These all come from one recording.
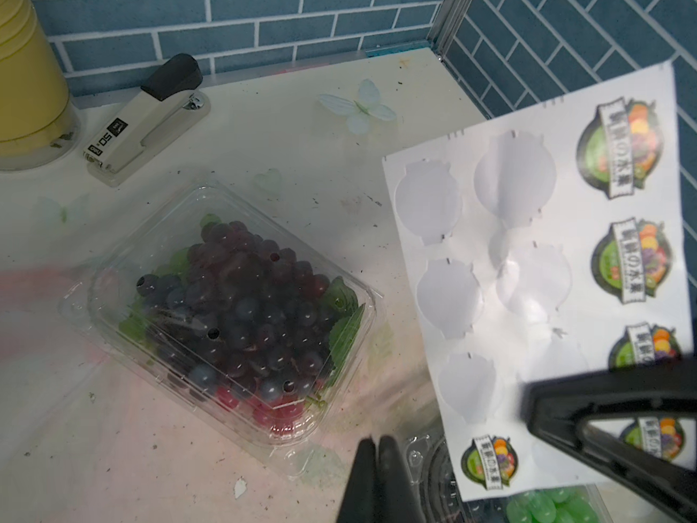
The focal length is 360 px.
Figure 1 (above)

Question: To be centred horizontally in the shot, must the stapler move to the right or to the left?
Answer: right

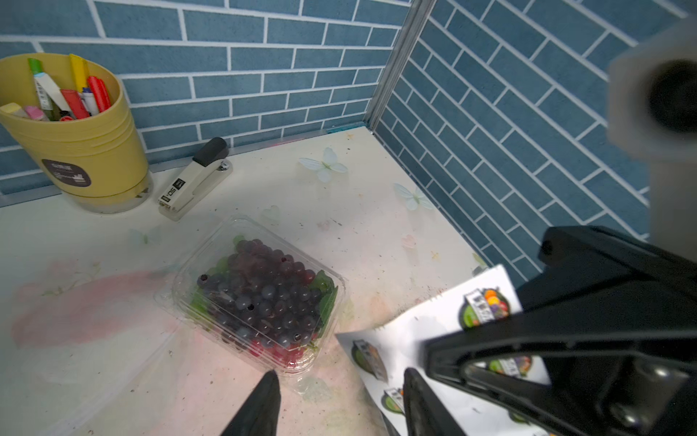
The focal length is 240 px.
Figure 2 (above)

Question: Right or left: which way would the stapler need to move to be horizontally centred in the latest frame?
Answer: right

